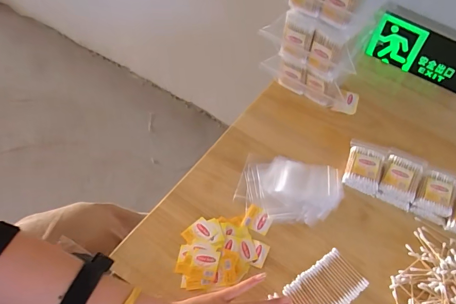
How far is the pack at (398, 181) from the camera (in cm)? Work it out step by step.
Edge pixels: (409, 155), (391, 204)
Real size ≈ 8.8 cm
Size in pixels = √((409 - 391)² + (204 - 155)²) = 52 px
Focal length ≈ 340 px
Depth = focal length · real size / size in pixels = 340 · 8.8 / 52 = 57.5 cm
